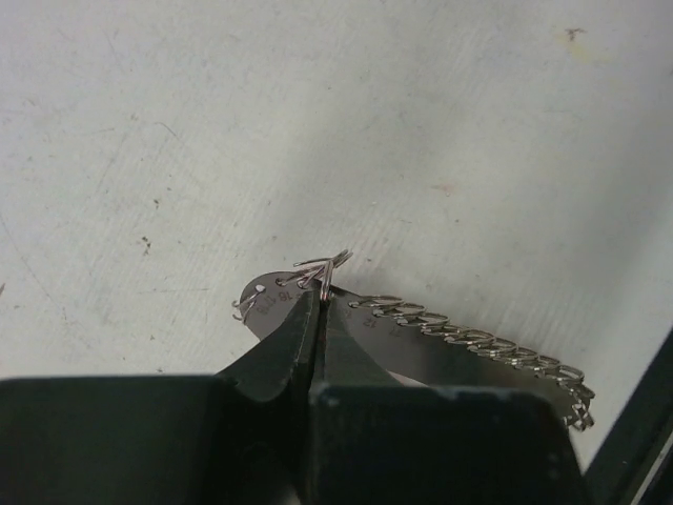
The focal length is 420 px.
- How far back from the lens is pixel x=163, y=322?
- 25 centimeters
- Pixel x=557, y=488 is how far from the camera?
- 3 centimeters
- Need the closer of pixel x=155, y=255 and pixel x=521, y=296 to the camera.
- pixel x=521, y=296
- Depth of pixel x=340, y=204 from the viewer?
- 23 centimeters
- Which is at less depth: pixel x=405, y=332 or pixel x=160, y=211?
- pixel x=405, y=332
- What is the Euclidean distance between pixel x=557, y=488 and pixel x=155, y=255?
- 25 centimeters
